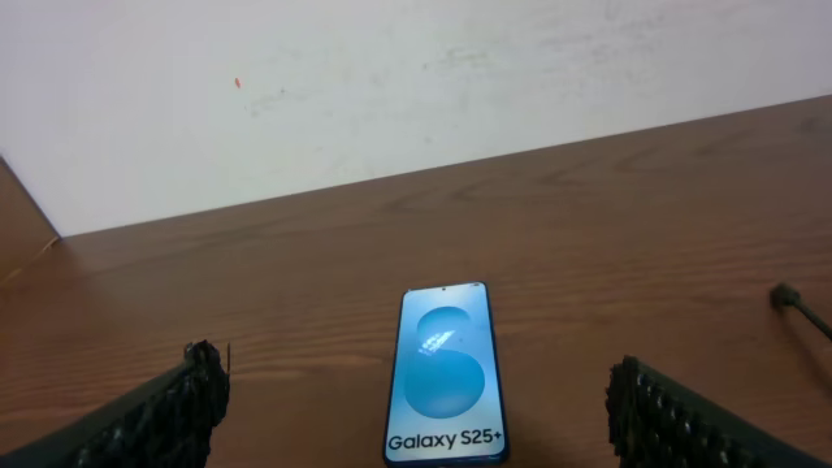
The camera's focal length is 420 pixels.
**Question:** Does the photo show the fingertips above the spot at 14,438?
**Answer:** yes

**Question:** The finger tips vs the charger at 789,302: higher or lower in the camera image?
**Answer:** lower

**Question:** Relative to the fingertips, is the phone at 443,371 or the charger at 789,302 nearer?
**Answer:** phone

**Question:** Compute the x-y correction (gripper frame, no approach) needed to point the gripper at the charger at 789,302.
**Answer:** right by 0.256 m, down by 0.097 m

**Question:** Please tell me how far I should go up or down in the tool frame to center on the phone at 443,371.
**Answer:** down by 0.141 m

